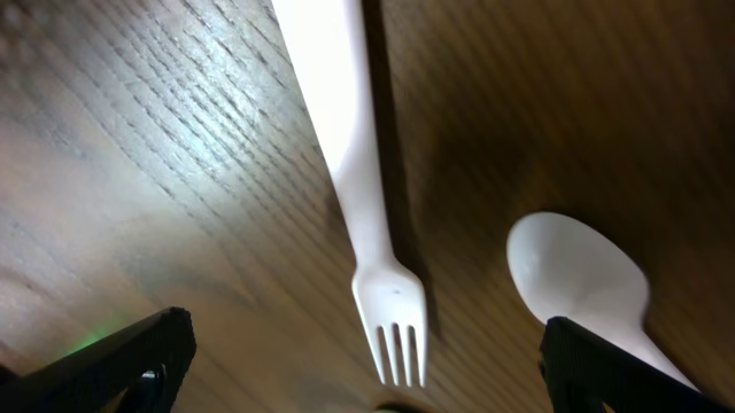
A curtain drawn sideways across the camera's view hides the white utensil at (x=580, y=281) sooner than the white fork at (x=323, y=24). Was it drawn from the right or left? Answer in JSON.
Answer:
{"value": "right"}
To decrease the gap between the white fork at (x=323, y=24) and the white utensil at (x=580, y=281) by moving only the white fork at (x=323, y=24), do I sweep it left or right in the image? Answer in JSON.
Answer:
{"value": "right"}
